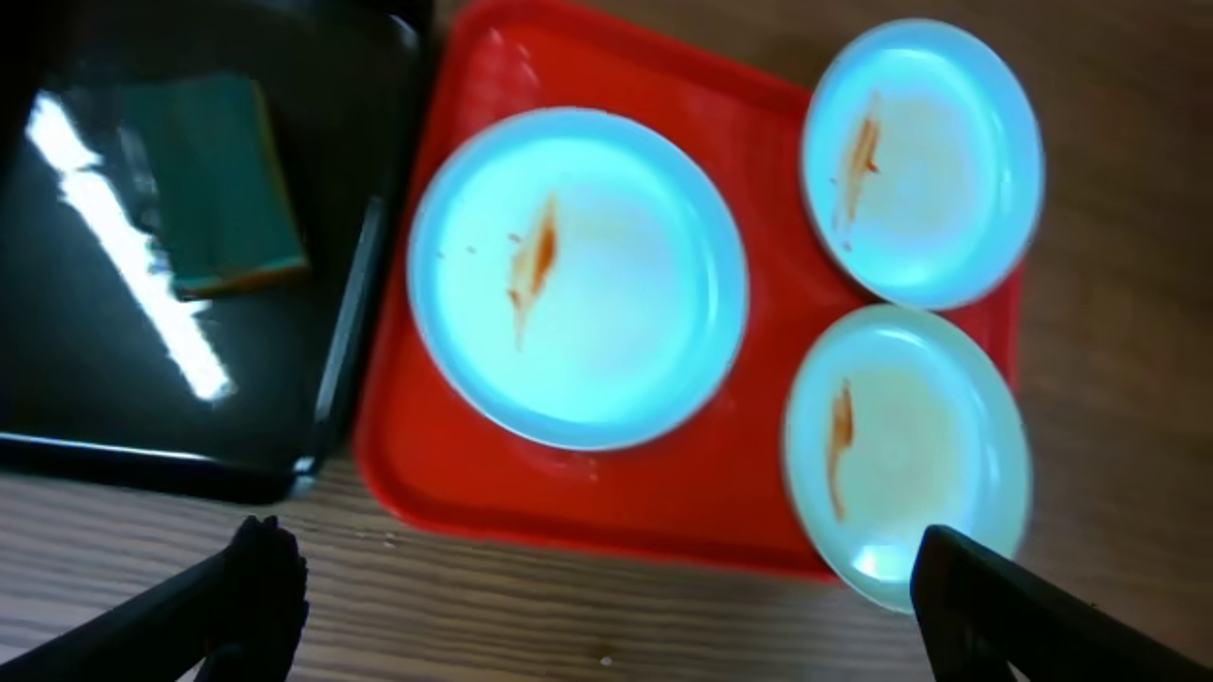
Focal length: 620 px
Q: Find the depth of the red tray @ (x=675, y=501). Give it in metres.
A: I'd say 0.355 m.
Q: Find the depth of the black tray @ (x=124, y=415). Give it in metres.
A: I'd say 0.280 m.
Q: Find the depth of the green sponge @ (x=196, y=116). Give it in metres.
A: I'd say 0.276 m.
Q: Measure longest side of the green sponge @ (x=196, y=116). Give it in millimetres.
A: It's 97 mm long.
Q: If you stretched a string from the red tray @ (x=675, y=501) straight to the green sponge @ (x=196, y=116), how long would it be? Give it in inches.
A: It comes to 12.1 in.
